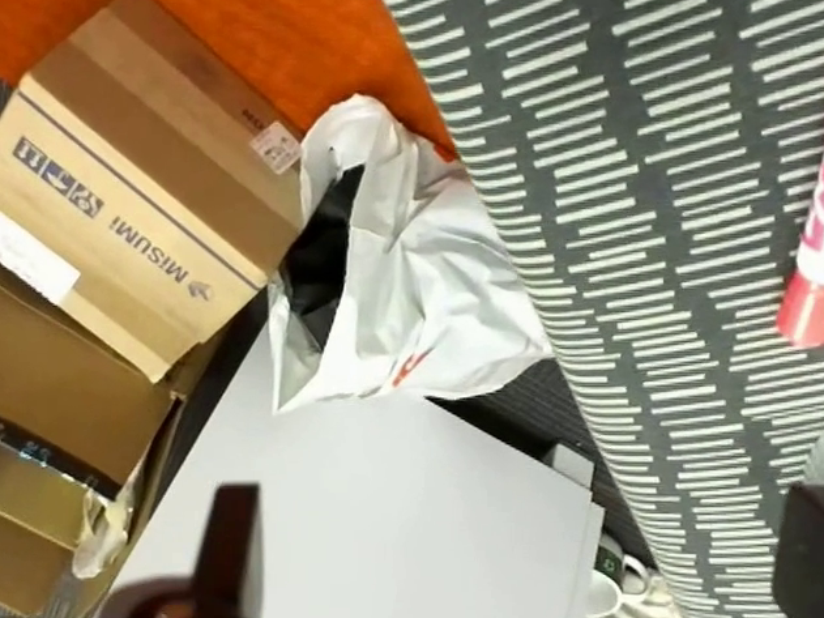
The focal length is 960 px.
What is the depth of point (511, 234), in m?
0.338
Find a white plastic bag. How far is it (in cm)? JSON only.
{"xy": [414, 277], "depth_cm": 95.4}
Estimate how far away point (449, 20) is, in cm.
28.8
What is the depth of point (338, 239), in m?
1.018
